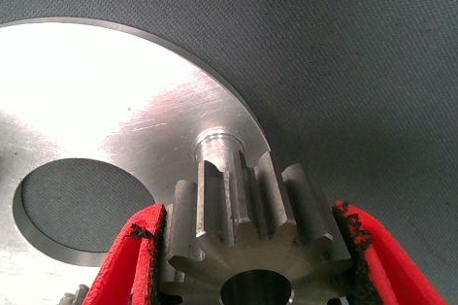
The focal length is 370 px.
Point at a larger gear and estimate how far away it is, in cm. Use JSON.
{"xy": [257, 255], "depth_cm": 7.3}
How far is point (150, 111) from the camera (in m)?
0.12
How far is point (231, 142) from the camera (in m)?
0.12
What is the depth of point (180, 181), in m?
0.09
